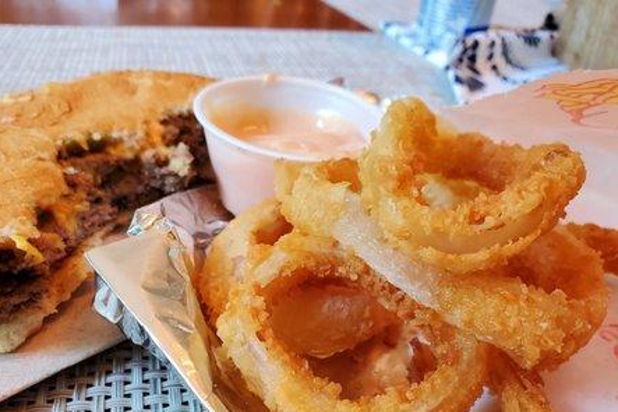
Prompt: Between the onion ring at (475,299) and the sauce cup at (257,159), which is nearer the lens?
Response: Going with the onion ring.

Prompt: Estimate the physical length of the onion ring at (475,299) from the picture.
Response: It's 0.090 m long.

